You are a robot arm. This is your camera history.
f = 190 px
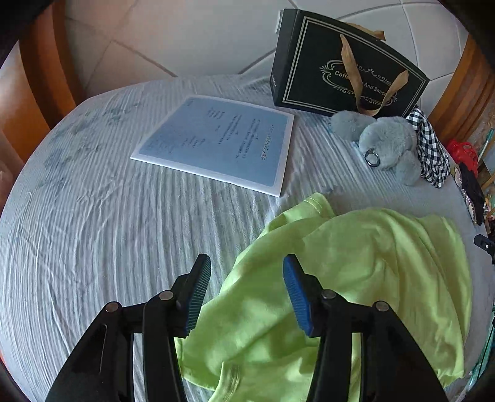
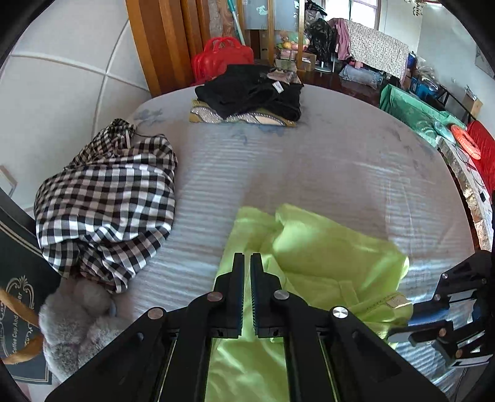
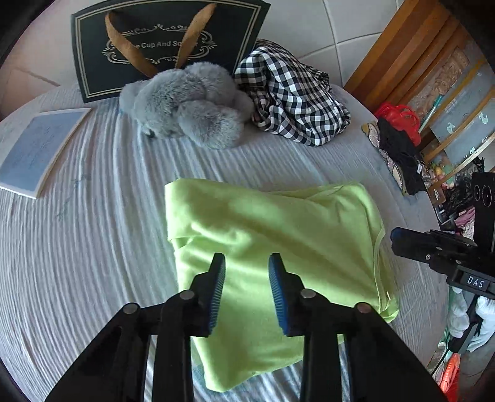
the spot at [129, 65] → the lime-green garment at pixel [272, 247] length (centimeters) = 31.5
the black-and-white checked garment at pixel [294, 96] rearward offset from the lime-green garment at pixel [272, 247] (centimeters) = 8.9
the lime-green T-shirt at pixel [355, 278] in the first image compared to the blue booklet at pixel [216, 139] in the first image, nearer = lime-green T-shirt
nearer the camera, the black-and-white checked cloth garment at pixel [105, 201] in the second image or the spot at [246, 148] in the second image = black-and-white checked cloth garment at pixel [105, 201] in the second image
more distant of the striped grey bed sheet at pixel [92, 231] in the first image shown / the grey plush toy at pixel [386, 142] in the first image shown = grey plush toy
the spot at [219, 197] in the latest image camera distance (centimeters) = 16.0
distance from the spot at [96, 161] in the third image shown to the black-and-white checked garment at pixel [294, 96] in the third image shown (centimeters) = 29.0
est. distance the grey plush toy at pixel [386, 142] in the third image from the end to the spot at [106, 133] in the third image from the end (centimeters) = 42.7
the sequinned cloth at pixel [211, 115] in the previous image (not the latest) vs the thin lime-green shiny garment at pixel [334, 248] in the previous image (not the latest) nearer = thin lime-green shiny garment
